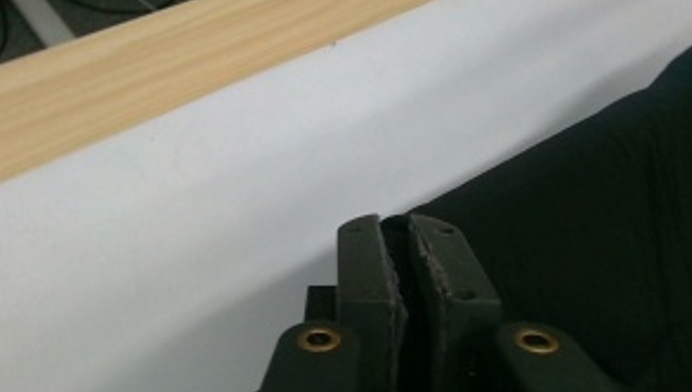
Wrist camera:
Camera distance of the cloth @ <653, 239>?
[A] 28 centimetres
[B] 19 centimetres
B
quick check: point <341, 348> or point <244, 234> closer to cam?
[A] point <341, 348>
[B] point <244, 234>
A
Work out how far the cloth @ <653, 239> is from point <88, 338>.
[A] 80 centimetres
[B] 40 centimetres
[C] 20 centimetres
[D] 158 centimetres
C
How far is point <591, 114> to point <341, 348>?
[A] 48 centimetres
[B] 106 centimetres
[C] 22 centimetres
C
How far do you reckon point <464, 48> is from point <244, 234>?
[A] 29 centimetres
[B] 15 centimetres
B
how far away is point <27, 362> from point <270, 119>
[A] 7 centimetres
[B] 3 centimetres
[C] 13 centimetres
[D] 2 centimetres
C
